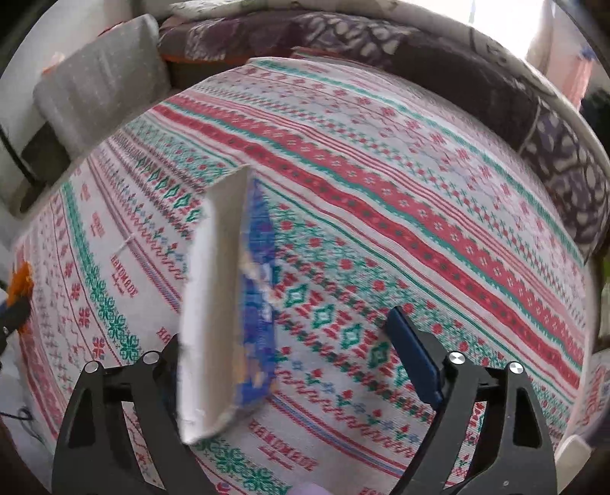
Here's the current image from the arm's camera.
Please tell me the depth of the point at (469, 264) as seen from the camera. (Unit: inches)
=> The z-distance from the camera to the point at (469, 264) is 5.1in.
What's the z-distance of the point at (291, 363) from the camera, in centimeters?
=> Looking through the camera, the point at (291, 363) is about 10.5cm away.
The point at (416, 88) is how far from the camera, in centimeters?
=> Measured from the camera, the point at (416, 88) is 26.4cm away.
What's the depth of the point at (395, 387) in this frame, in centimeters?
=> The distance from the camera to the point at (395, 387) is 9.8cm.
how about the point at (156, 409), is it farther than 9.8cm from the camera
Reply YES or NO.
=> NO.
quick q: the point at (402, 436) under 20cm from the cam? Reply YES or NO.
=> YES.
